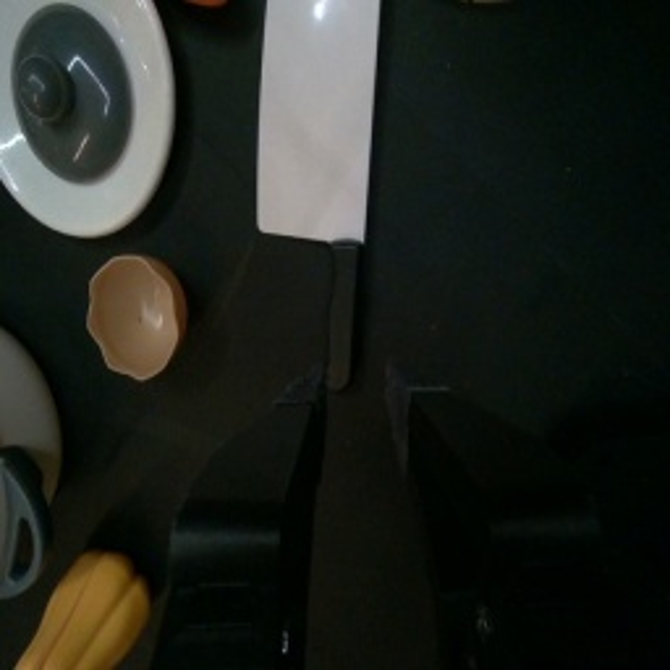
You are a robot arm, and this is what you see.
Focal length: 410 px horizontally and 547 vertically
> quick q: the spot at (598, 92) farther from cam than the yellow fruit at (79, 618)?
No.
> Looking at this photo, what's the depth of the small tan bowl at (132, 310)?
About 19.9 centimetres.
> What is the distance between the spot at (550, 176) and the spot at (386, 514), measured point to point?
About 14.8 centimetres.
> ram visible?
No.
> I want to know how far the cleaver at (320, 119) is from the camera.
About 19.1 centimetres.
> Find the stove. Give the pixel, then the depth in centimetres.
Not visible.
